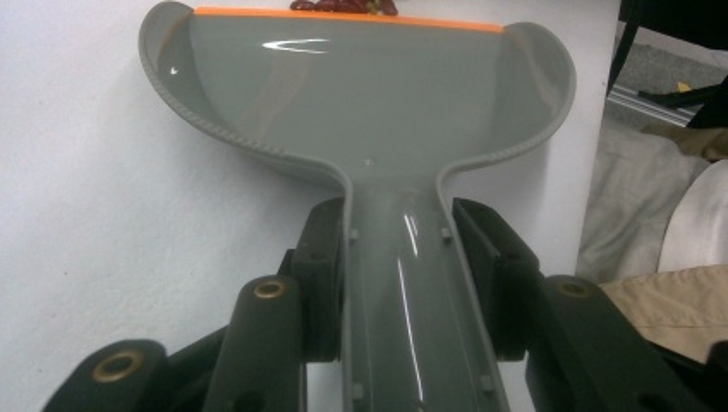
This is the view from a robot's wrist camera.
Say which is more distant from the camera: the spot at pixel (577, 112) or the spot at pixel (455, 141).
The spot at pixel (577, 112).

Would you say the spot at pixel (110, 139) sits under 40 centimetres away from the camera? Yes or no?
Yes.

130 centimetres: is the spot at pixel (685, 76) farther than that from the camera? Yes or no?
Yes.

